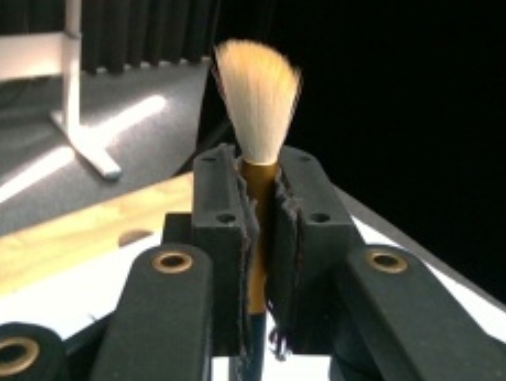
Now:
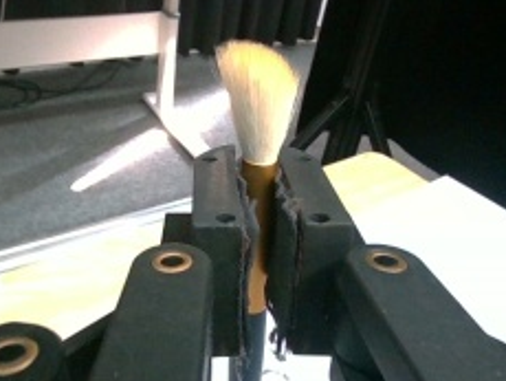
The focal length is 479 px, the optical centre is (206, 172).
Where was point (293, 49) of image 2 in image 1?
[199, 66]
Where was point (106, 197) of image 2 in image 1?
[12, 214]
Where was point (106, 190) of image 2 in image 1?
[12, 208]
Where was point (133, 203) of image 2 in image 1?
[39, 219]
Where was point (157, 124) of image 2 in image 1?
[64, 141]
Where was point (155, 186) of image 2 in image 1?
[62, 201]
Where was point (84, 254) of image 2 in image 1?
out of view
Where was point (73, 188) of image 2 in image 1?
out of view
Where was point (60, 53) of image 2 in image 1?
out of view
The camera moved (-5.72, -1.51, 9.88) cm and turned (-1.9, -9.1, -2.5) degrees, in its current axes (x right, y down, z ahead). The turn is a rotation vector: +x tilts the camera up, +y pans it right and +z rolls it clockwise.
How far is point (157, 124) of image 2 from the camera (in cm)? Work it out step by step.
Match in image 1: (64, 141)
Lens distortion: small
With the camera's turn undone = (64, 141) rotated by (1.9, 9.1, 2.5) degrees = (145, 122)
Shift in x = 145 − 157 = -12 px
Pixels from centre = 145 − 206 = -61 px
Depth = (focal length × move right − pixels from centre × move ahead) ÷ shift = (479 × (-5.72) − (-61) × 9.88) ÷ (-12) = (-2739.88 − (-602.68)) ÷ (-12) = -2137.2 ÷ (-12) = 178.1 cm
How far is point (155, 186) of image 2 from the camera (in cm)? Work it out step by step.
Match in image 1: (62, 201)
Lens distortion: small
With the camera's turn undone = (62, 201) rotated by (1.9, 9.1, 2.5) degrees = (141, 180)
Shift in x = 141 − 155 = -14 px
Pixels from centre = 141 − 206 = -65 px
Depth = (focal length × move right − pixels from centre × move ahead) ÷ shift = (479 × (-5.72) − (-65) × 9.88) ÷ (-14) = (-2739.88 − (-642.2)) ÷ (-14) = -2097.68 ÷ (-14) = 149.8 cm
